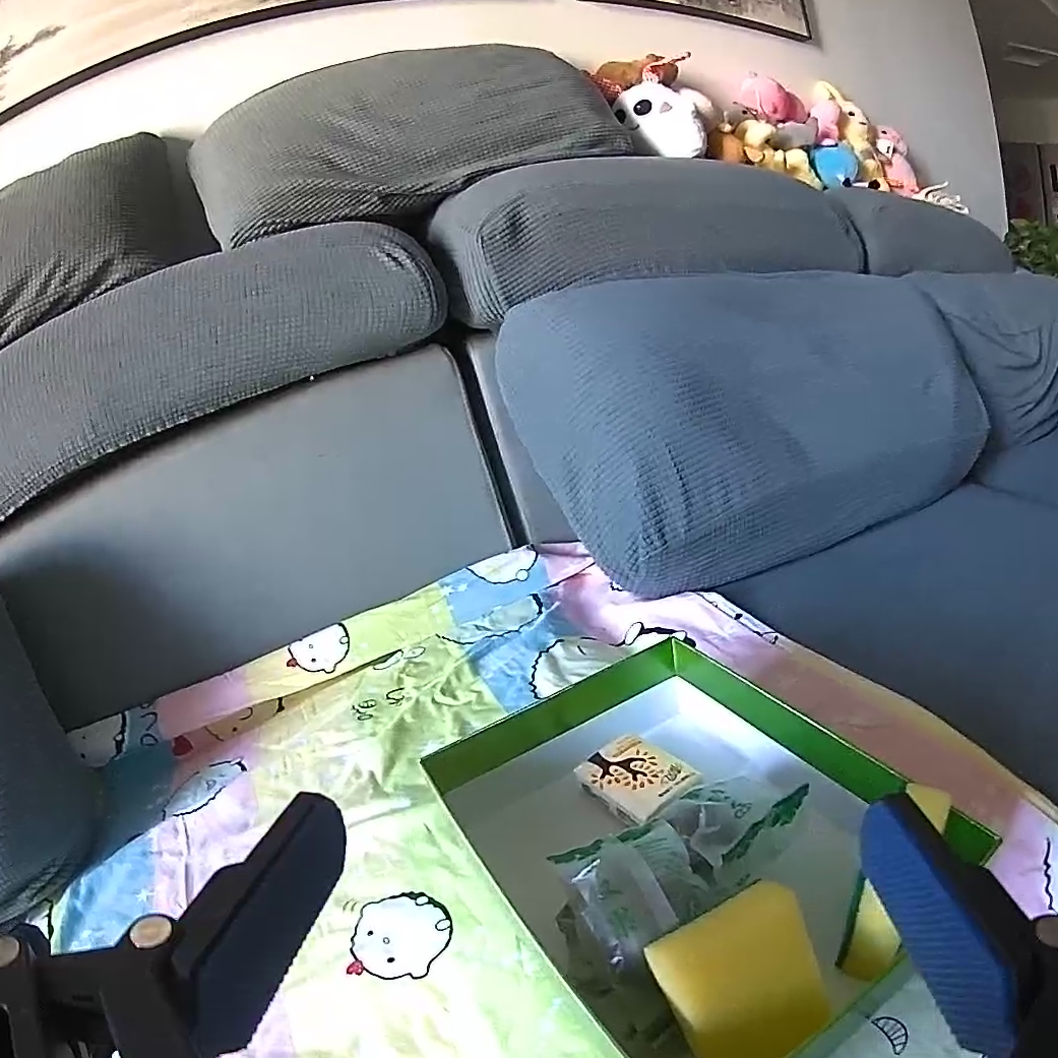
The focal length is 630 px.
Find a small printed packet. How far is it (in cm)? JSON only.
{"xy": [635, 776], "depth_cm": 38.1}
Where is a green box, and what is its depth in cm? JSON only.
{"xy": [549, 716], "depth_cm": 39.5}
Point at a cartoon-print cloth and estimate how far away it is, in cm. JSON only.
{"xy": [427, 1023], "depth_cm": 27.3}
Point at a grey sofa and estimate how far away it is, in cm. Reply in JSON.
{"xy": [253, 395], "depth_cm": 55.2}
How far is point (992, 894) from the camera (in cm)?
7.2
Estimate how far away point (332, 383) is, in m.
0.596
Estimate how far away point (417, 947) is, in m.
0.317
